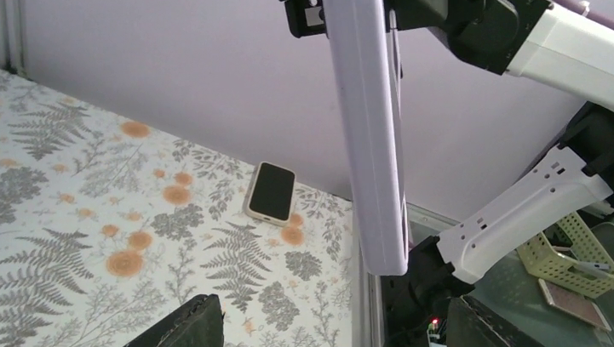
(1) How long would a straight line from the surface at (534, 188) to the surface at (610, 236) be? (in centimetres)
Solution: 68 centimetres
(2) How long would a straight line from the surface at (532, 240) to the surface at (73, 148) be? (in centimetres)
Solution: 91 centimetres
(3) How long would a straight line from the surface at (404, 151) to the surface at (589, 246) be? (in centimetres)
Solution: 54 centimetres
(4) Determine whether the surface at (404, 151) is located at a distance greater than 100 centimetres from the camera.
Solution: no
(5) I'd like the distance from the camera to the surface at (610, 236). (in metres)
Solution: 0.86 metres
